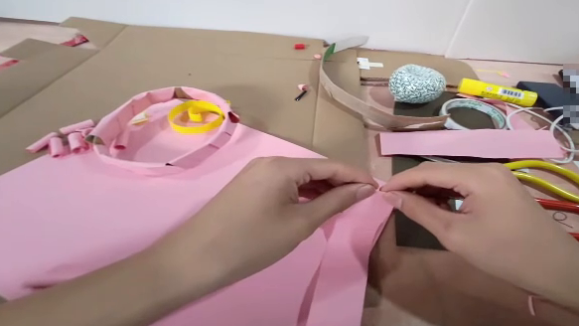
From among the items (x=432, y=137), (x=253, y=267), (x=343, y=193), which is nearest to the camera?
(x=253, y=267)

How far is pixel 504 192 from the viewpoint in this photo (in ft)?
0.595

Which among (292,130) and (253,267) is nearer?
(253,267)

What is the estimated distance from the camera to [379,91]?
43.2cm

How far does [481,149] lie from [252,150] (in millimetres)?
256

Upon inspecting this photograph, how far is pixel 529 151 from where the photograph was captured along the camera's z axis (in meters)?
0.326

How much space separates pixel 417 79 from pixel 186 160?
0.287 m

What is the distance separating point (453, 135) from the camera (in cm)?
34.6

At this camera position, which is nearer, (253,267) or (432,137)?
(253,267)

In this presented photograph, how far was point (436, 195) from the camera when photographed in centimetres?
25.1

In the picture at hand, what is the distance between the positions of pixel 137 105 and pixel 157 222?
0.167m

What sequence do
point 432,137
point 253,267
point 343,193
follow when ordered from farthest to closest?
point 432,137 → point 343,193 → point 253,267

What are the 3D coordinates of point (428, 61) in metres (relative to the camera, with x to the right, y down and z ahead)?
(0.242, -0.234, 0.490)

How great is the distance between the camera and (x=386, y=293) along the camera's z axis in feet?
0.849

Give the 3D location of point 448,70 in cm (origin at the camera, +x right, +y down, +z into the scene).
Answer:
(27.1, -20.5, 47.4)

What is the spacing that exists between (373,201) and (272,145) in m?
0.144

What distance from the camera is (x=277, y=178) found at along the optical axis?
212mm

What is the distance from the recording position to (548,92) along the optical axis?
0.393 m

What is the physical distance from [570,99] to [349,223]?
418 millimetres

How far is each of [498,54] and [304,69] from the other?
1.280ft

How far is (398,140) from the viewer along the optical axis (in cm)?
35.1

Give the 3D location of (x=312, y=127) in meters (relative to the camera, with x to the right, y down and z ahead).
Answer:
(0.026, -0.053, 0.374)
